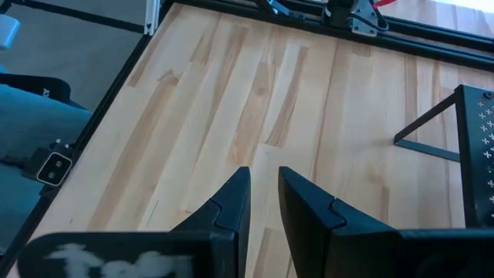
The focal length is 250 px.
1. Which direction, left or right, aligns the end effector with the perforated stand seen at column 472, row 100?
right
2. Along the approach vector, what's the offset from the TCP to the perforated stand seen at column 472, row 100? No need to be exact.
7in
